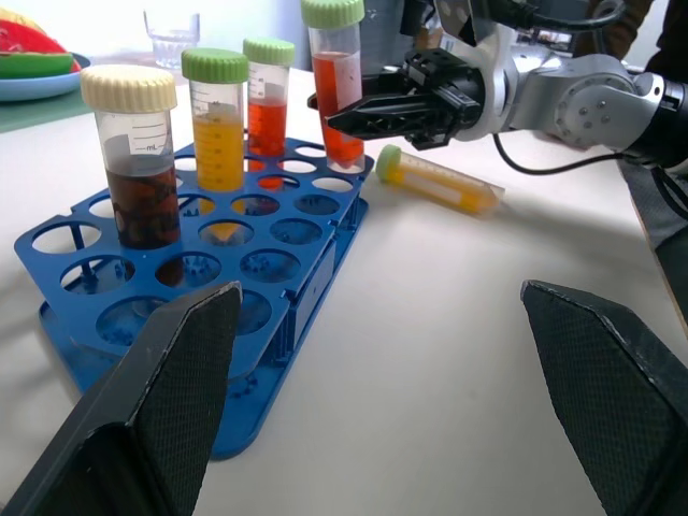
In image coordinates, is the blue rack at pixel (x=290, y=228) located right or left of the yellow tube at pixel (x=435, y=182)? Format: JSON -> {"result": "left"}
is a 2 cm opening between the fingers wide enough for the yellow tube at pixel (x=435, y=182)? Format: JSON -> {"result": false}
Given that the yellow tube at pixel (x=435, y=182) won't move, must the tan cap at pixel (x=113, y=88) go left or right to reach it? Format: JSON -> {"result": "right"}
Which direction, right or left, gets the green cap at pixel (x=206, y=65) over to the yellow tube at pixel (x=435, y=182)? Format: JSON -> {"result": "right"}
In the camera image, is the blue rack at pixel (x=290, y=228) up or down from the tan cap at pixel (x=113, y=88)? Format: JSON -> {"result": "down"}
